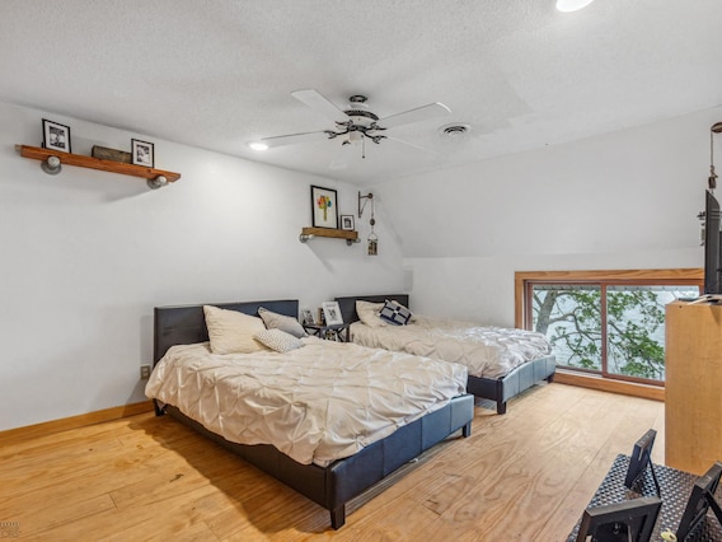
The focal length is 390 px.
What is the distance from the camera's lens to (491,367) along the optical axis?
3503 mm

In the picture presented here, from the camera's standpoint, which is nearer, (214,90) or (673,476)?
(673,476)

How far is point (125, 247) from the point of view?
3397 mm

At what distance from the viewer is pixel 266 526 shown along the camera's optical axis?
1.95 metres

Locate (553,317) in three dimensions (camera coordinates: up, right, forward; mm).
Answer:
(-574, 2368, 4850)

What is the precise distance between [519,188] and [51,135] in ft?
14.3

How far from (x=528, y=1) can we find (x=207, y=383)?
287 cm

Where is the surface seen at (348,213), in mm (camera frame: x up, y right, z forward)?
(800, -172, 5392)

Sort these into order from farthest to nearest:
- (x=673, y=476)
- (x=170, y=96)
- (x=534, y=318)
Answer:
1. (x=534, y=318)
2. (x=170, y=96)
3. (x=673, y=476)

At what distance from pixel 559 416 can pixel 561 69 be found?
2766 mm

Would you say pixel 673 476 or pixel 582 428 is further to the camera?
pixel 582 428

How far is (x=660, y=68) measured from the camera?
2.40m

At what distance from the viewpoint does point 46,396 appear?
299 centimetres

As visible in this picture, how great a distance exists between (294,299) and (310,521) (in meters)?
2.83

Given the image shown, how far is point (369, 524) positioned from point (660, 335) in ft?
12.7

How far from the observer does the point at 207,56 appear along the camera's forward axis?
2242 millimetres

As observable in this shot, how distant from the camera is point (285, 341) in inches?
133

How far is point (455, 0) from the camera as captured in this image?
5.92ft

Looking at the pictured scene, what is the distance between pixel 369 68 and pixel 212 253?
98.0 inches

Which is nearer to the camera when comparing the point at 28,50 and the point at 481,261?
the point at 28,50

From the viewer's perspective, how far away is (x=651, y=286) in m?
4.16

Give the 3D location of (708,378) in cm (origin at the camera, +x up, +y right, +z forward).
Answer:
(-51, 165, 189)

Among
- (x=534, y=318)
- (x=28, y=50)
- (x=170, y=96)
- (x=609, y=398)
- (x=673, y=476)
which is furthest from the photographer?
(x=534, y=318)
